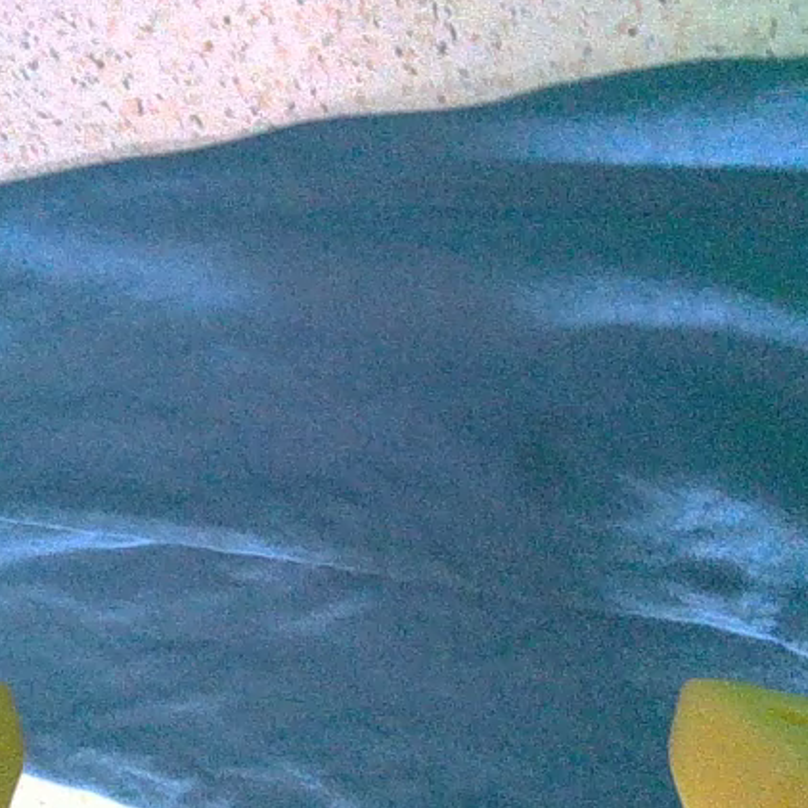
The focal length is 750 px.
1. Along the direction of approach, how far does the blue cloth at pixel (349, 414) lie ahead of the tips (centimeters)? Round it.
11 cm
